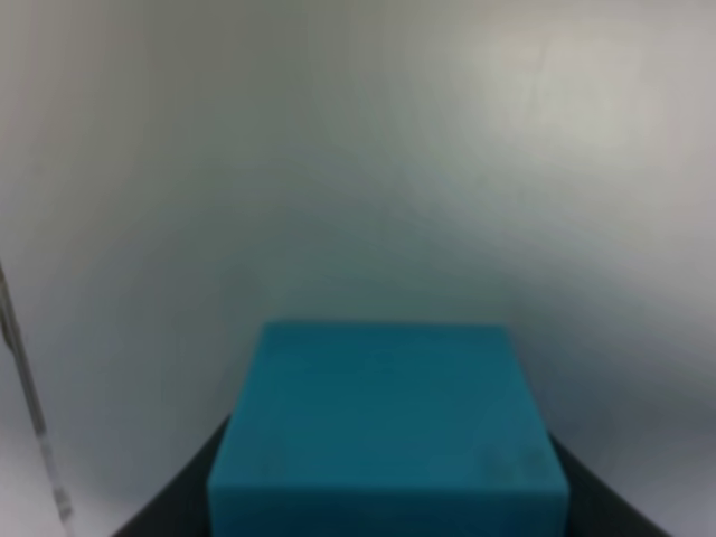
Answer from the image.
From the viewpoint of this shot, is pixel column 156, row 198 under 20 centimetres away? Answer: Yes
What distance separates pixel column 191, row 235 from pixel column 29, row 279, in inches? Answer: It's about 1.3 inches.
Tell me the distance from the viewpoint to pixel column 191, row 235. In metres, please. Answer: Around 0.120 metres.
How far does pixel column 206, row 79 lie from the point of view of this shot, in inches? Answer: Somewhere near 4.3 inches.
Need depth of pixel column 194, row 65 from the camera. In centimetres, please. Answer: 10.8 centimetres or so.
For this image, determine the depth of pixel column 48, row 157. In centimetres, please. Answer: Roughly 11.6 centimetres.
